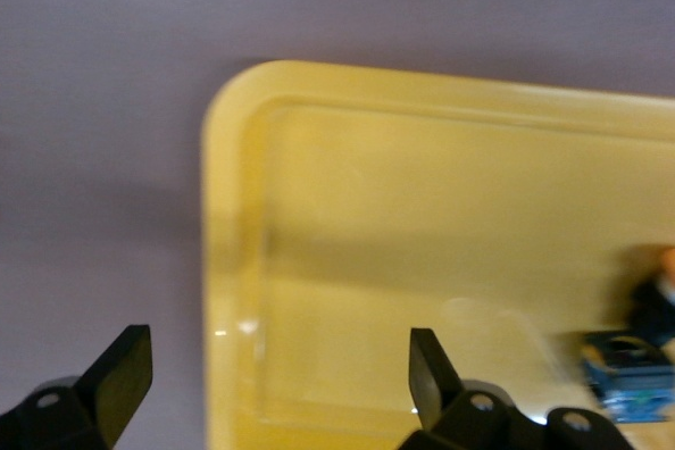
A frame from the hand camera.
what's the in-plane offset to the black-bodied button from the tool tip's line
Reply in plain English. Jog 181 mm to the right and 43 mm down.
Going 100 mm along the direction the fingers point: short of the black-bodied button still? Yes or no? no
